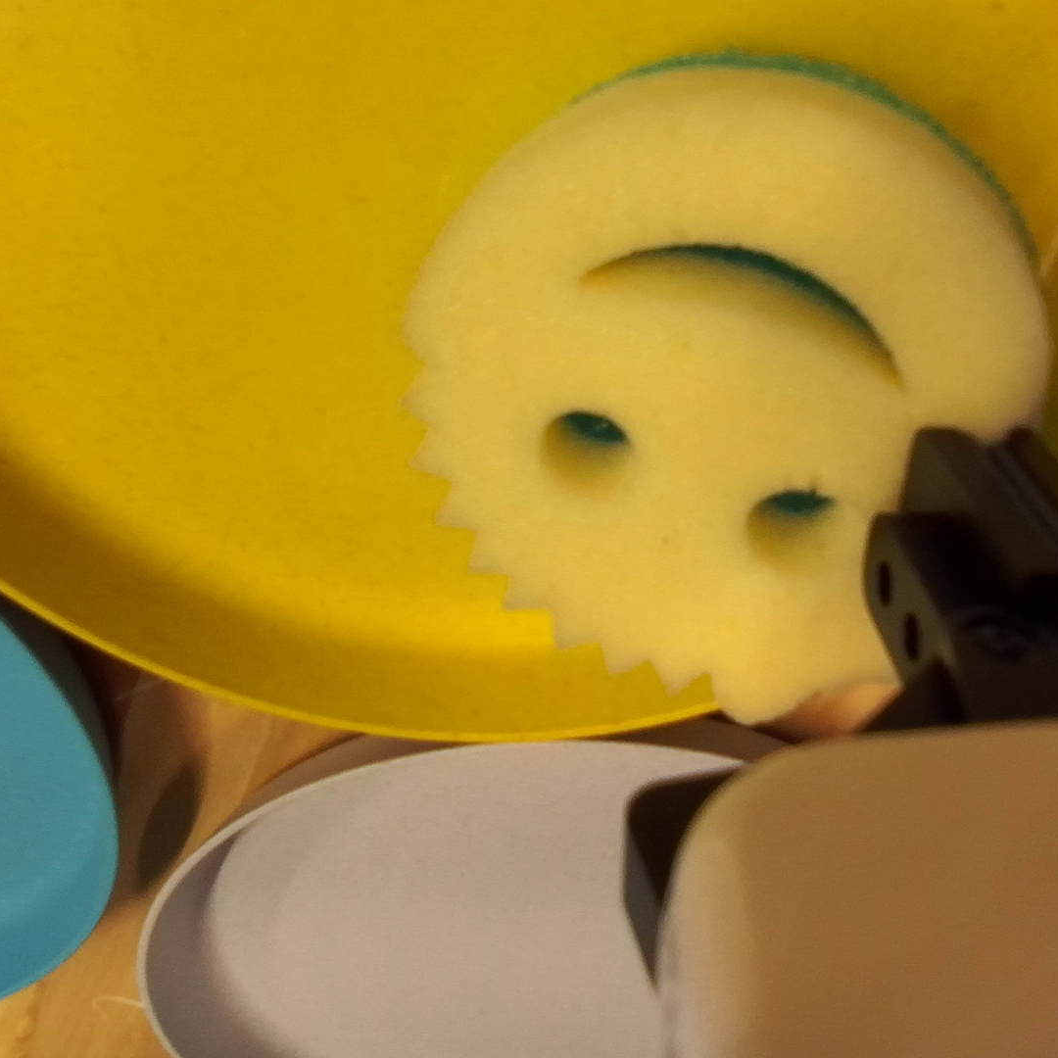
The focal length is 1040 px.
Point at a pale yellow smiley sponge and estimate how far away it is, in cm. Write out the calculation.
Pixel: (679, 371)
Edge pixels: (568, 647), (856, 92)
Apparent size = sqrt((856 - 568)^2 + (647 - 92)^2) = 625 px
True size ≈ 10.2 cm
Distance = focal length * true size / apparent size = 1040 * 10.2 / 625 = 17.0 cm
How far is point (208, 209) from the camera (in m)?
0.18
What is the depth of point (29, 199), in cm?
18.3
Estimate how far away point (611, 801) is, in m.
0.29
